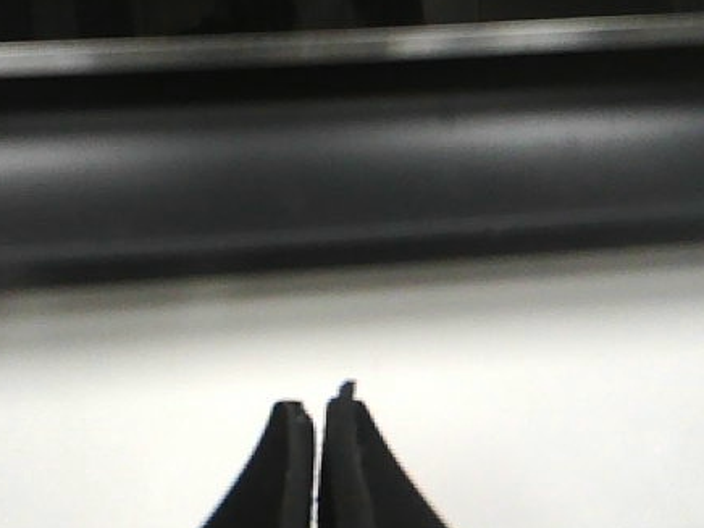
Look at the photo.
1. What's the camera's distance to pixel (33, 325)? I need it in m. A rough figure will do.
I'd estimate 0.46 metres.
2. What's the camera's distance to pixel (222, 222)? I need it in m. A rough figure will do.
I'd estimate 0.41 metres.
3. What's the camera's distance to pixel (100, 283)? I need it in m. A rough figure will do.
I'd estimate 0.40 metres.
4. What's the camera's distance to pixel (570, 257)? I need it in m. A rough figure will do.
I'd estimate 0.51 metres.
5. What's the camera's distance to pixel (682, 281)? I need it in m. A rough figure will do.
I'd estimate 0.52 metres.
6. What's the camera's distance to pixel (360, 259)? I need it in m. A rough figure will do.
I'd estimate 0.42 metres.
